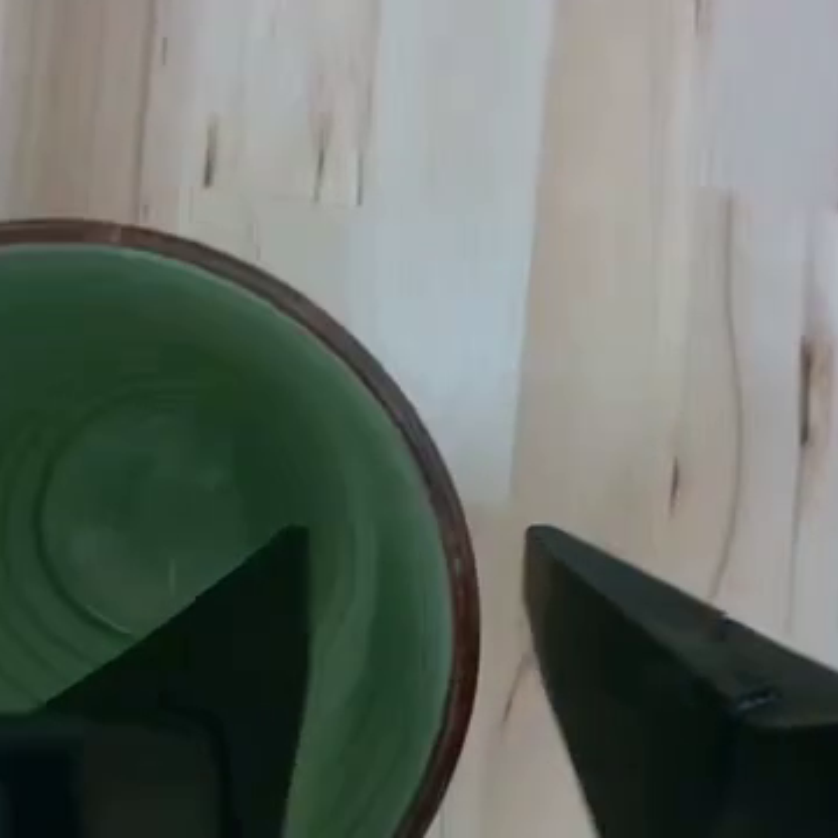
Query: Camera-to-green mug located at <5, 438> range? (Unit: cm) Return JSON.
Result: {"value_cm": 13.7}
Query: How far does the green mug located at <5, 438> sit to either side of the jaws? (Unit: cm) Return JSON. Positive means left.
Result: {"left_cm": 7.3}
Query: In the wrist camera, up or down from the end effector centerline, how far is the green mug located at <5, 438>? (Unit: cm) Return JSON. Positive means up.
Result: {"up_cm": 0.5}
